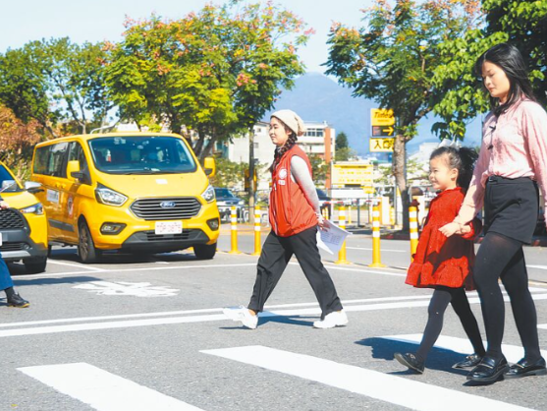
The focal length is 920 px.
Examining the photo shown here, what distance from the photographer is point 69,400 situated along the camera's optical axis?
4.89m

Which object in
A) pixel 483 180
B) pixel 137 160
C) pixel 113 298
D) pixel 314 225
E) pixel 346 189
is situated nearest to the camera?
pixel 483 180

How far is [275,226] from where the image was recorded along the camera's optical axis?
7495 millimetres

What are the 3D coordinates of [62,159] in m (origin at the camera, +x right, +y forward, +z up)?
(-3.82, 16.56, 0.83)

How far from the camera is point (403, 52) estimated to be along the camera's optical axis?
26533 mm

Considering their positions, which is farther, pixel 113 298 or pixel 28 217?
pixel 28 217

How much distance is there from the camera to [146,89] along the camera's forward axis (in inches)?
1300

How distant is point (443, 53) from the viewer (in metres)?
23.0

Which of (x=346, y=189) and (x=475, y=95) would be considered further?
(x=346, y=189)

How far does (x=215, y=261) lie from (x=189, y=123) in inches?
713

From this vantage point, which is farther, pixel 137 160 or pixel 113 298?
pixel 137 160

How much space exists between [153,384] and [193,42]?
29.1 m

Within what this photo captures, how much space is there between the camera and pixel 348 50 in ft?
90.5

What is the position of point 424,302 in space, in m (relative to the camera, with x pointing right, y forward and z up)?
(1.53, 9.36, -0.98)

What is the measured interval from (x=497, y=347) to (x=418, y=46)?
2276 cm

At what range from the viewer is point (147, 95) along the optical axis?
33384 millimetres

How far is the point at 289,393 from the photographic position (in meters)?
4.99

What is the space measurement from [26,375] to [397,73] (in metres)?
22.2

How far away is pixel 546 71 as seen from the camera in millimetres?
22355

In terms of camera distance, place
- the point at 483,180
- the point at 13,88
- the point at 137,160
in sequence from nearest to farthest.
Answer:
the point at 483,180
the point at 137,160
the point at 13,88

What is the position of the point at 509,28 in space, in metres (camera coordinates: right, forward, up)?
(5.50, 21.72, 4.14)

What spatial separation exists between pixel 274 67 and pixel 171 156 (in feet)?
64.0

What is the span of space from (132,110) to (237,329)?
86.6 ft
